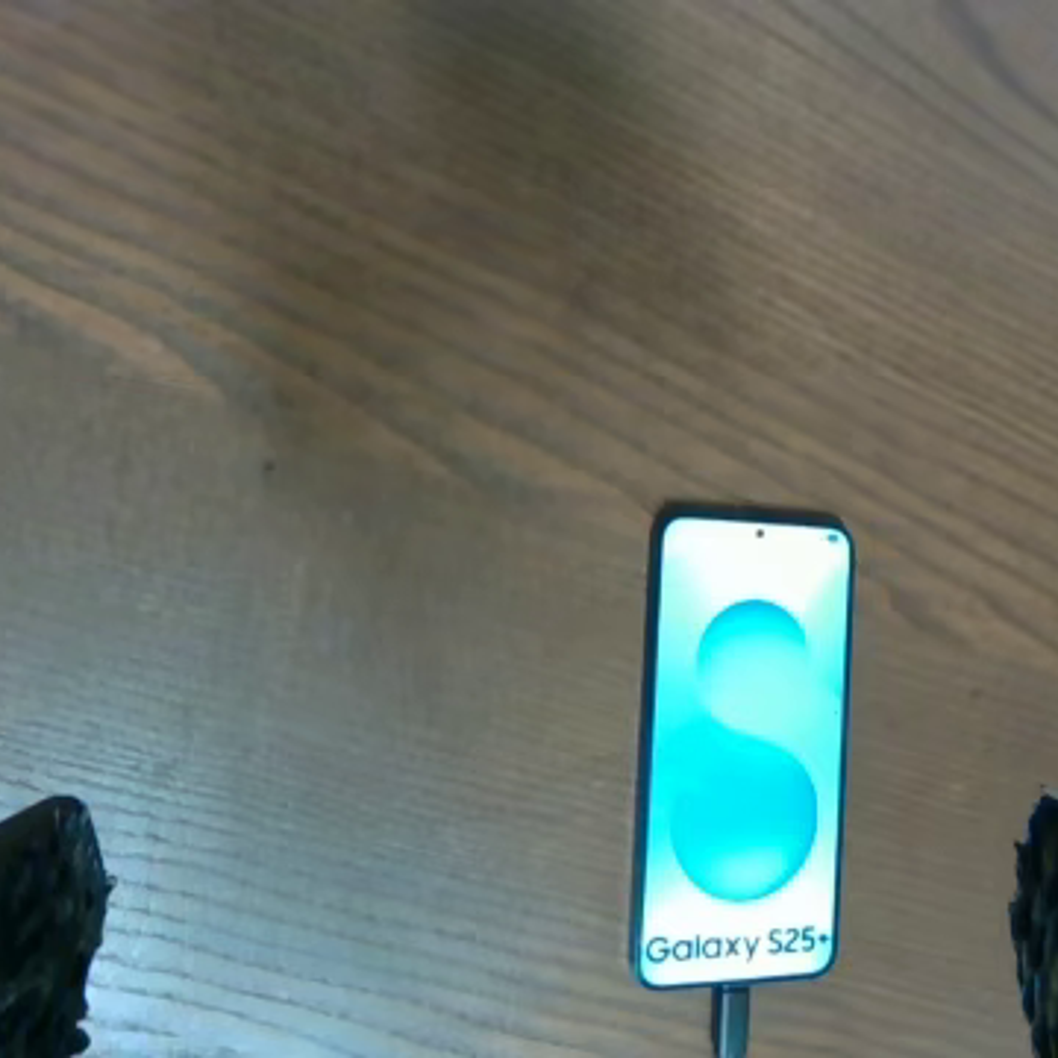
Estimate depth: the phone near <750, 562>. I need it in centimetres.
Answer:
about 32.4 cm
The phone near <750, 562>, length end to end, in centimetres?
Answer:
about 15.9 cm
